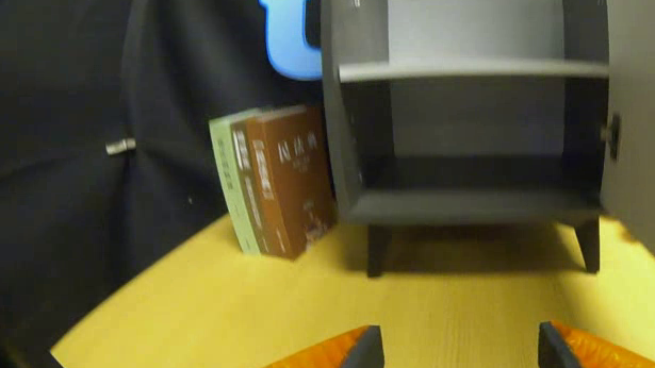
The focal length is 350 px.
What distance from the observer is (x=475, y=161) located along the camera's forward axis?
602mm

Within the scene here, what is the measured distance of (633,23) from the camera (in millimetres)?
210

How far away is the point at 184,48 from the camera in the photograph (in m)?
0.915

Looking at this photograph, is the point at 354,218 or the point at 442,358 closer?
the point at 442,358

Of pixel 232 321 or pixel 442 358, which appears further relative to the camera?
pixel 232 321

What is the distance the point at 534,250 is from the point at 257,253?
1.688 ft

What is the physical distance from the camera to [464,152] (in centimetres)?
66.7

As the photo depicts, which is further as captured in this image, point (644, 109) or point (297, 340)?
point (297, 340)

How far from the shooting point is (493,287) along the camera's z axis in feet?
1.399

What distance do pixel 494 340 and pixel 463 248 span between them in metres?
0.242

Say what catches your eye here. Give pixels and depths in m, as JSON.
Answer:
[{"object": "dark cabinet", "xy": [470, 203], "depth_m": 0.429}]

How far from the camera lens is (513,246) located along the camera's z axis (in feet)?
1.692

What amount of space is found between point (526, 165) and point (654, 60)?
14.34 inches

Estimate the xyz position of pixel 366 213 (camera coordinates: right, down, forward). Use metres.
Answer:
(0.053, 0.045, 0.463)

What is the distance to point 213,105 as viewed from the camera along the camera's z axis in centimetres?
95.4

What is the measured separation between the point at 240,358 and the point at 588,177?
586 mm

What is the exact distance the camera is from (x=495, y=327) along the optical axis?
35.1cm

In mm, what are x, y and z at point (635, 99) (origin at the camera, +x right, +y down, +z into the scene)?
(308, -103, 234)
